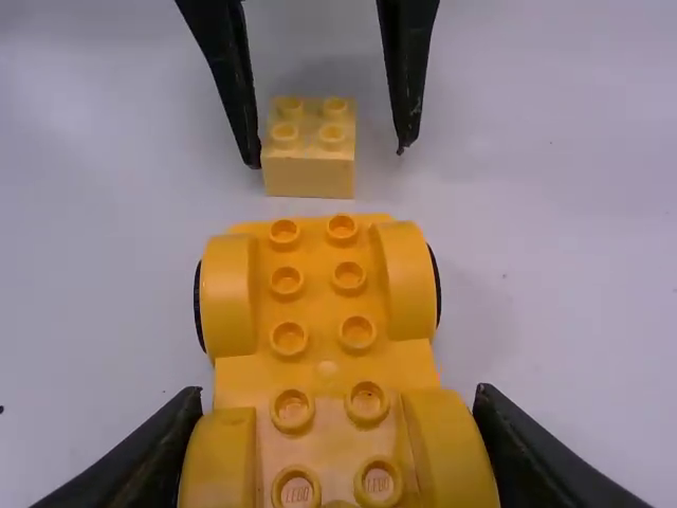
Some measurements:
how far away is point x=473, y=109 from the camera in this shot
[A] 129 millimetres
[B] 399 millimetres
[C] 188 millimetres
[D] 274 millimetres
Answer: [C]
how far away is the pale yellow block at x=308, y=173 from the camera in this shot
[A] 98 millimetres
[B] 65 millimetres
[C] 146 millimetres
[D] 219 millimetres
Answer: [C]
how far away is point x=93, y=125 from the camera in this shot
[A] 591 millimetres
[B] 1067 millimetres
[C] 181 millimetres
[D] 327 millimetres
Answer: [C]
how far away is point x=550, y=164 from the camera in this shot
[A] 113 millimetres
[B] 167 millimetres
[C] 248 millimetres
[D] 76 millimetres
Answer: [B]
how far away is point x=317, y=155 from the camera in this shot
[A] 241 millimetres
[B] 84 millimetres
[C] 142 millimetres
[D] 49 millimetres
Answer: [C]
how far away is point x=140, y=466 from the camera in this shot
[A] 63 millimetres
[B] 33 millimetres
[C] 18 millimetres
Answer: [A]
